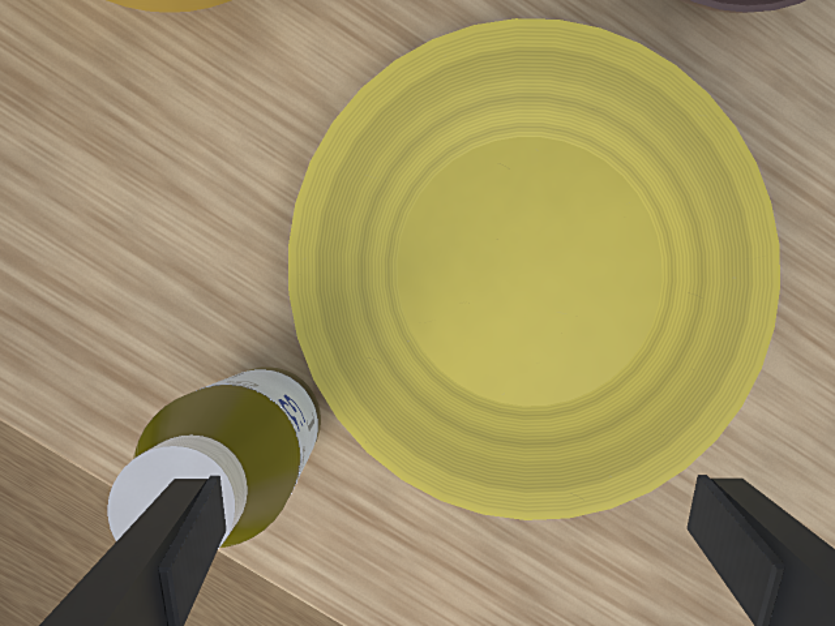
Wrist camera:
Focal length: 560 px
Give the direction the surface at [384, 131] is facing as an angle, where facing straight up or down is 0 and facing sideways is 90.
20 deg
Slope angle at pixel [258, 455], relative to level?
64 deg
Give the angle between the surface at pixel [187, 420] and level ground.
64 deg
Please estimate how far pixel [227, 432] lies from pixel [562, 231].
18cm
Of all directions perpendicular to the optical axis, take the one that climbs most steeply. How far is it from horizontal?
4 deg
